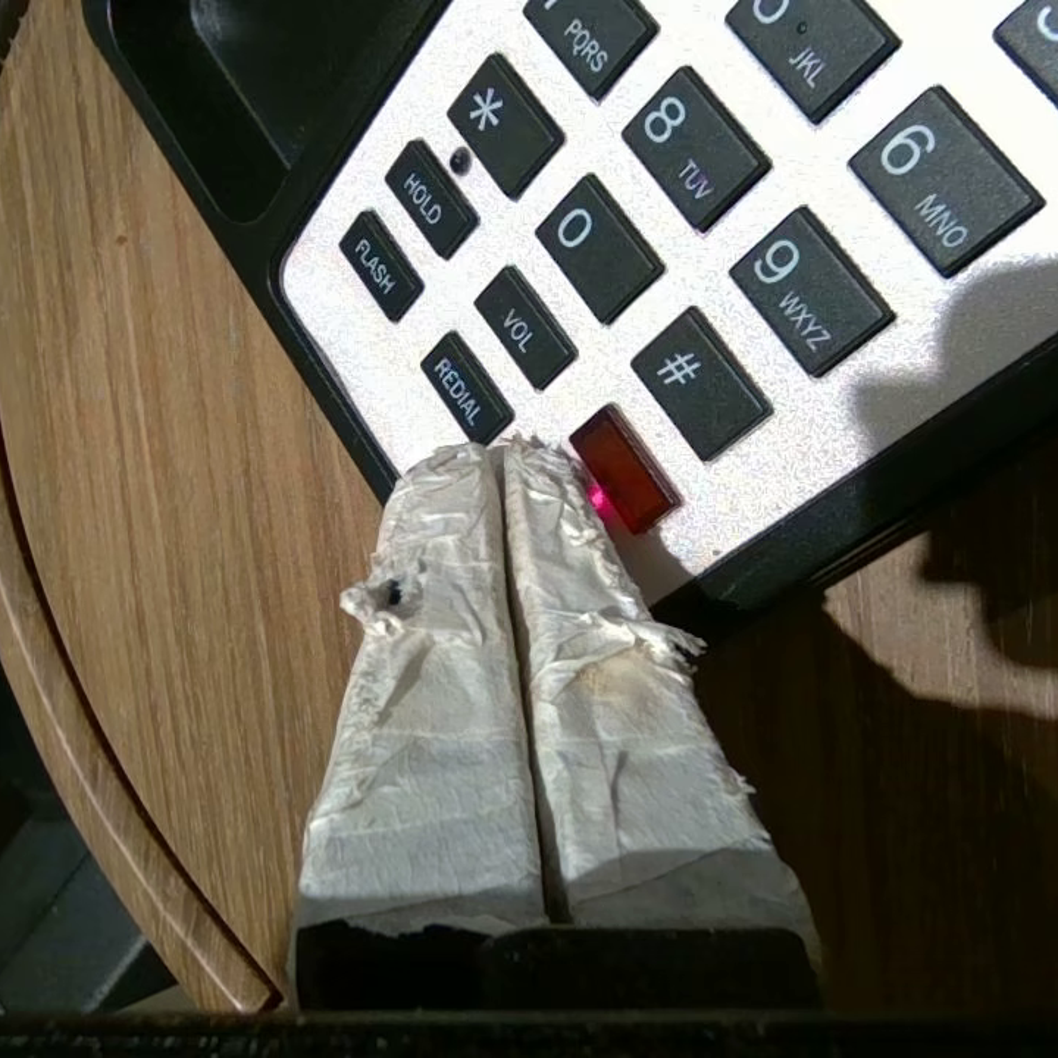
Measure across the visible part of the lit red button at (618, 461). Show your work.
Physical size: about 1.5 cm
Edge pixels: (591, 419), (658, 521)
Size in pixels = sqrt((658 - 591)^2 + (521 - 419)^2) = 122 px
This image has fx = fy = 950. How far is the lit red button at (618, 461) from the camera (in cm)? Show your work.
Distance from the camera = focal length * physical size / size in pixels = 950 * 1.5 / 122 = 11.7 cm
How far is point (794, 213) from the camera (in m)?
0.094
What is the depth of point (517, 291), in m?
0.119
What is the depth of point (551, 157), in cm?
11.3
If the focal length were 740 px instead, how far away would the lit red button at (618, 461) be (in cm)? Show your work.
Distance from the camera = focal length * physical size / size in pixels = 740 * 1.5 / 122 = 9.1 cm
